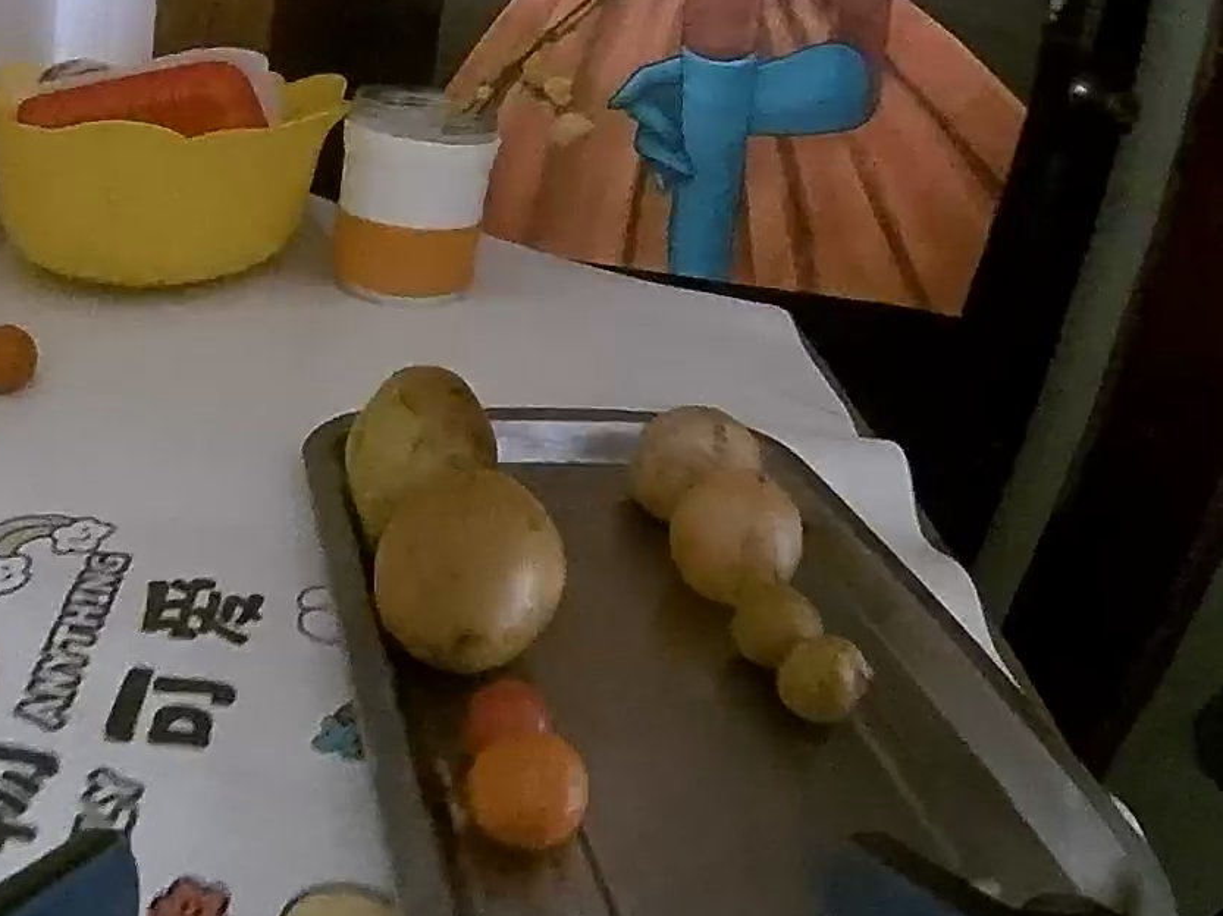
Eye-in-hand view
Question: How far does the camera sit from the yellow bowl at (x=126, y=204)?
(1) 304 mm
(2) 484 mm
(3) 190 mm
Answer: (2) 484 mm

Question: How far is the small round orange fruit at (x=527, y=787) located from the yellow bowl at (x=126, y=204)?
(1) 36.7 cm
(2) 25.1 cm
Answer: (1) 36.7 cm

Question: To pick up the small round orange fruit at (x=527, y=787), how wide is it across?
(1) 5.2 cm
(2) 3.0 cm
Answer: (2) 3.0 cm

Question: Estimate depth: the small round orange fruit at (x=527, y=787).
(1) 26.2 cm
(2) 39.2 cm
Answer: (1) 26.2 cm

